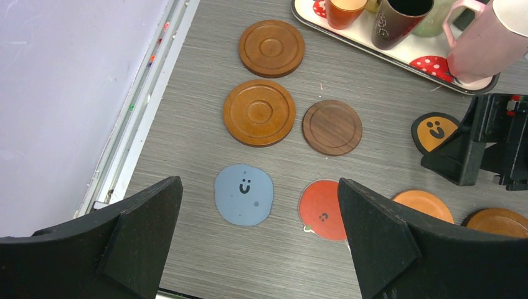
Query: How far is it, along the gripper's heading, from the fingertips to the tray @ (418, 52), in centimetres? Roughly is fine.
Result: ~33cm
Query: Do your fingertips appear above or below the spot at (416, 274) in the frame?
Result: above
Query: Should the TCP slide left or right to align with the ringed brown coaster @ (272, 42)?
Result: right
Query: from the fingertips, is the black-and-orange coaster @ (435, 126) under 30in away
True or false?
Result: true
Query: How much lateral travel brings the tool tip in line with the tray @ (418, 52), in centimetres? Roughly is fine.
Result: right by 26cm
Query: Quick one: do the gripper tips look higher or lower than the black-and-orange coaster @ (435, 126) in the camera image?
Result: lower
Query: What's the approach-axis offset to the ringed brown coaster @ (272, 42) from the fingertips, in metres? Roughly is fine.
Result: ~0.34m
